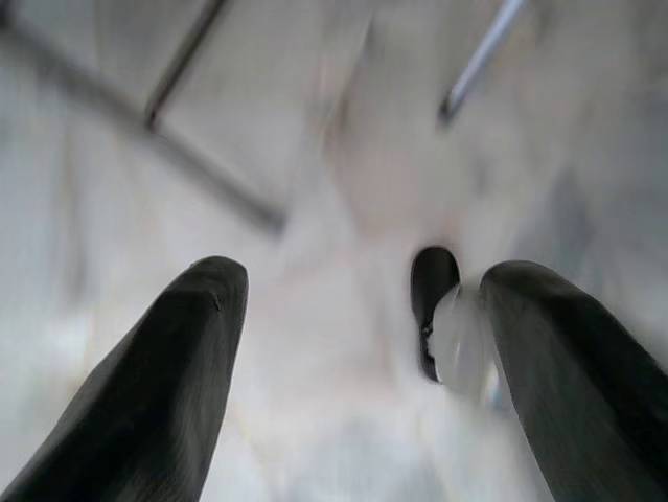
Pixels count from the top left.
> From the camera's point of view, is the spot at <384, 307> more than 100 centimeters away? Write 1 for yes and 0 for no.
0
> Based on this photo, what's the distance between the spot at <396, 346> and the floor near <314, 157> in cm?
31.1
> depth of the floor near <314, 157>
Give it in cm.
64.7
